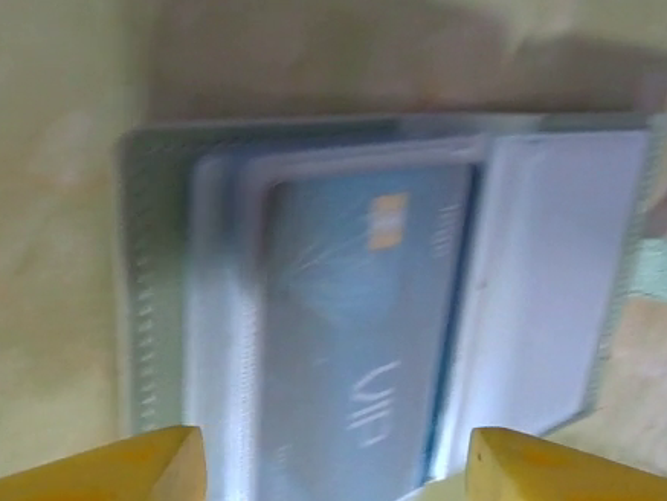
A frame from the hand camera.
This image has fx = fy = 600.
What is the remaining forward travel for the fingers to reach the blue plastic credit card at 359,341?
around 27 mm

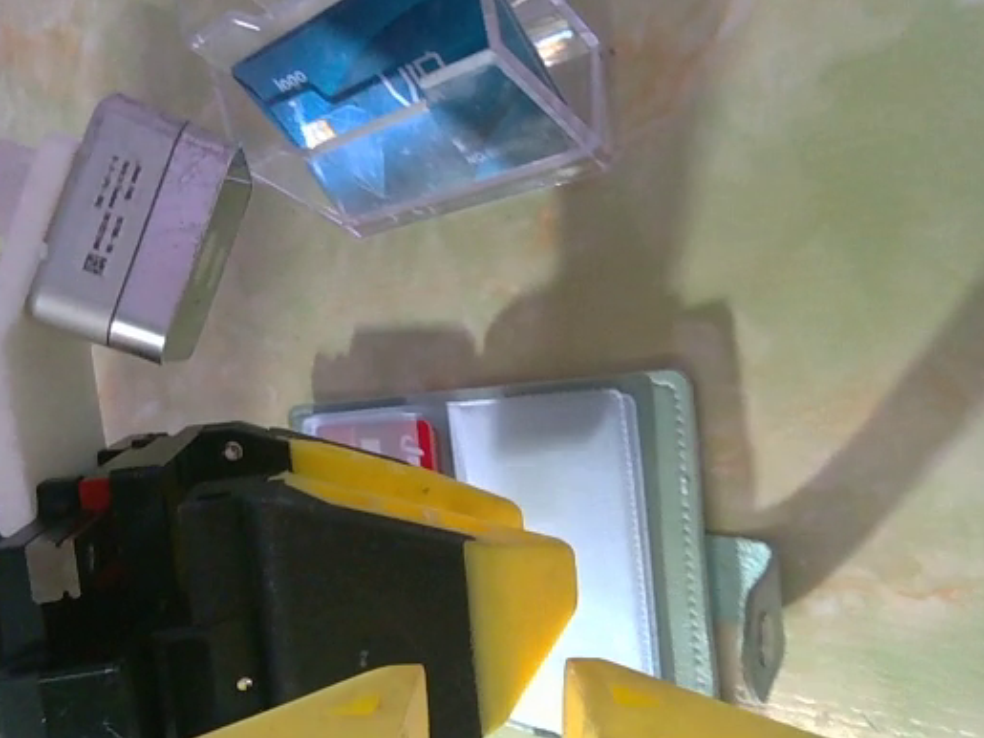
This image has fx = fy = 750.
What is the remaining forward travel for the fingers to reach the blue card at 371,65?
around 144 mm

